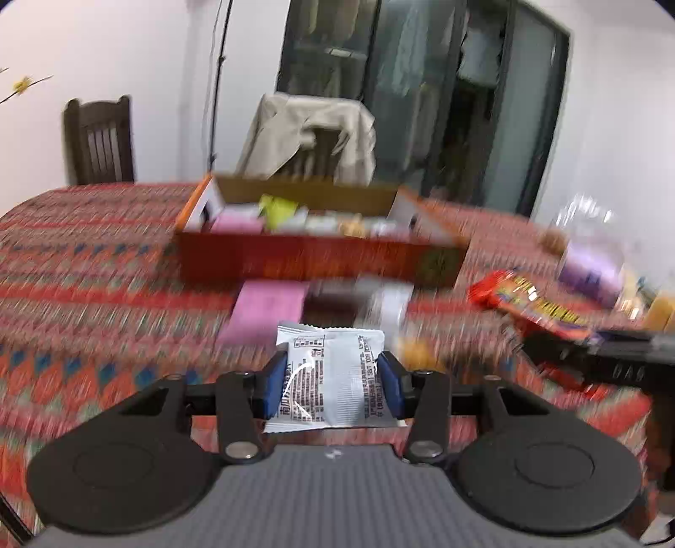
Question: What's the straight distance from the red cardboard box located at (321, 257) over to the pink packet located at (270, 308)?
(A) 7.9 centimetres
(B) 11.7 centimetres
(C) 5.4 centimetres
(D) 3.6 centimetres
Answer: A

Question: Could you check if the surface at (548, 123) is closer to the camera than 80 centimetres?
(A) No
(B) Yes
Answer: A

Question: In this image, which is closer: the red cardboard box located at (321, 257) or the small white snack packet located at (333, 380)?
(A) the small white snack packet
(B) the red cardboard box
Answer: A

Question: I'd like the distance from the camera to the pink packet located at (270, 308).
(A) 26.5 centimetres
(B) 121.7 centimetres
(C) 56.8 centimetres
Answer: A

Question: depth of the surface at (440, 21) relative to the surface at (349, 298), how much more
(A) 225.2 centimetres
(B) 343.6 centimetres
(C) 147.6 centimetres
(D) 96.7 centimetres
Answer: C

